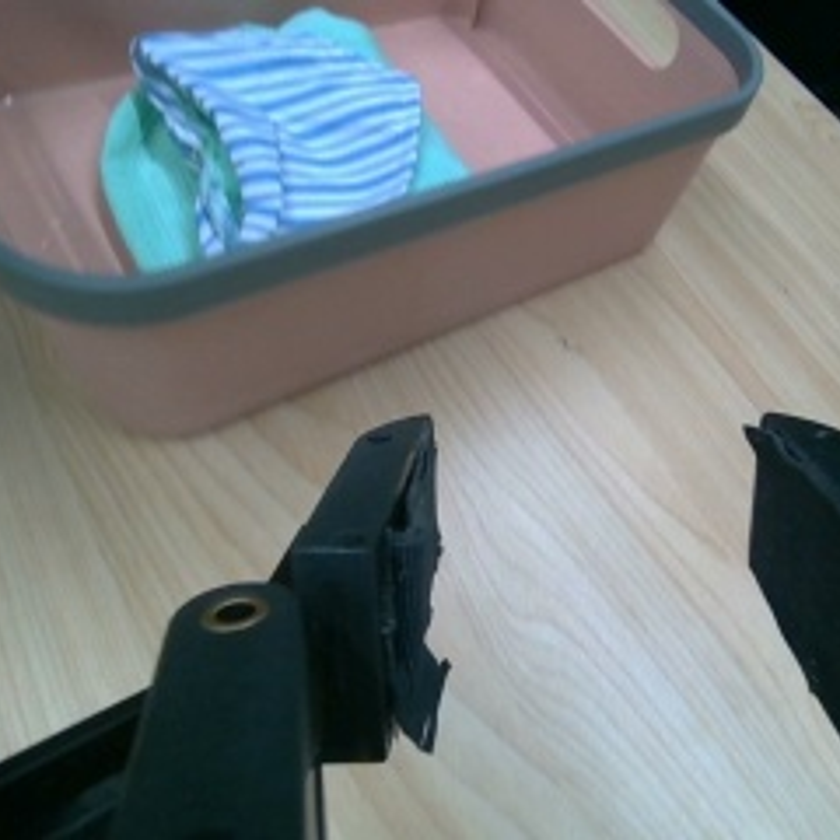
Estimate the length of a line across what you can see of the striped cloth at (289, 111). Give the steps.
Actual size ≈ 9.4 cm
Edge pixels: (180, 145), (407, 75)
Apparent size = √((407 - 180)² + (145 - 75)²) = 238 px
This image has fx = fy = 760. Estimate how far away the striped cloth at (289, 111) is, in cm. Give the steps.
Distance = focal length · actual size / apparent size = 760 · 9.4 / 238 = 30.0 cm
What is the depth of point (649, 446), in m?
0.296
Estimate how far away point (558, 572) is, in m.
0.261
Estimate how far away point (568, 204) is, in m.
0.265
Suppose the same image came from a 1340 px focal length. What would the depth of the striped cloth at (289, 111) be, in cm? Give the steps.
Distance = focal length · actual size / apparent size = 1340 · 9.4 / 238 = 52.9 cm
